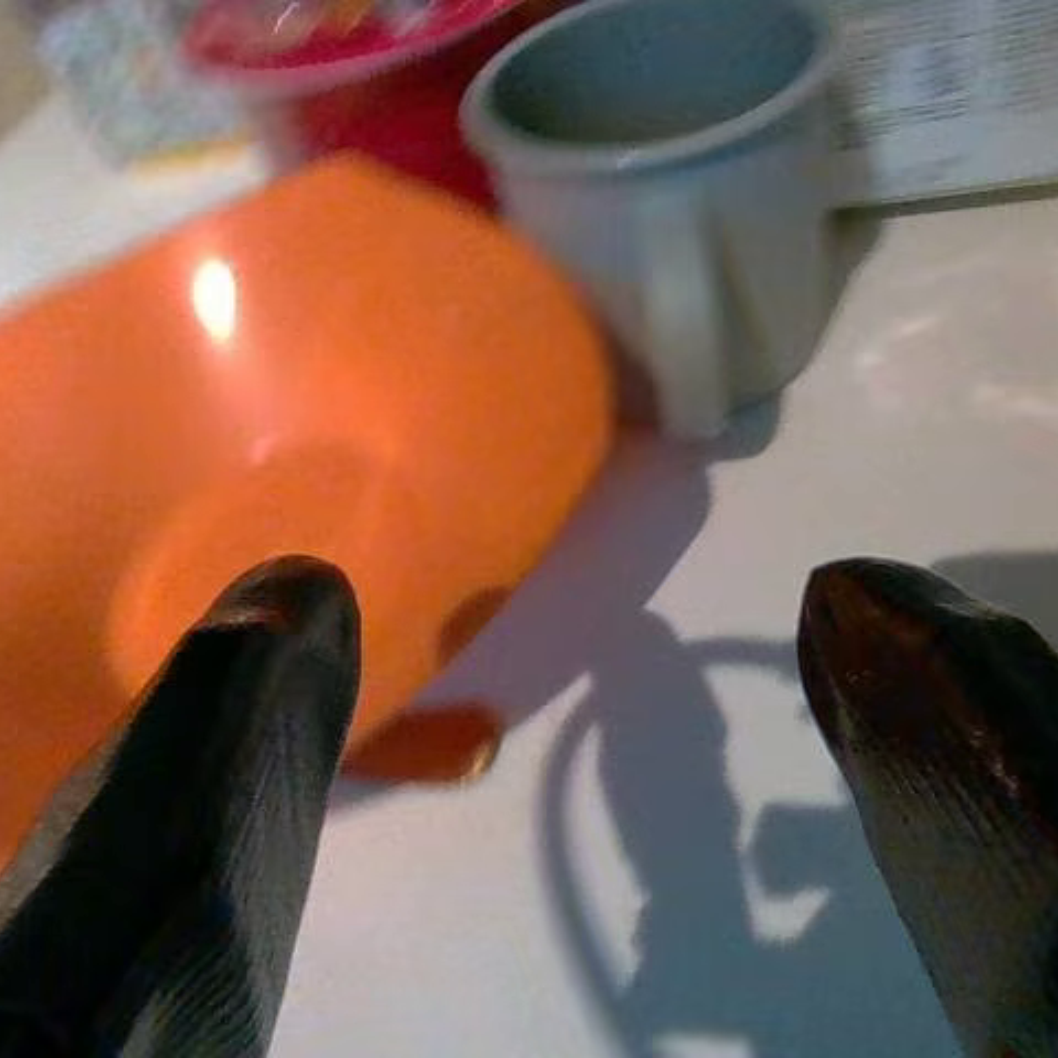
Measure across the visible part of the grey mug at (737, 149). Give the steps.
Actual span ≈ 6.7 cm
Edge pixels: (571, 272), (832, 80)
Span in pixels = √((832 − 571)² + (272 − 80)²) = 324 px
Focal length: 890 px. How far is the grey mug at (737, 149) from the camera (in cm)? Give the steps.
Distance from the camera = focal length × actual span ÷ span in pixels = 890 × 6.7 ÷ 324 = 18.4 cm
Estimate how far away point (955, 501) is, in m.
0.202
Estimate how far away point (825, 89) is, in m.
0.186
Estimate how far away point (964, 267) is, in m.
0.248
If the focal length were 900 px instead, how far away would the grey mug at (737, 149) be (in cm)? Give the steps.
Distance from the camera = focal length × actual span ÷ span in pixels = 900 × 6.7 ÷ 324 = 18.6 cm
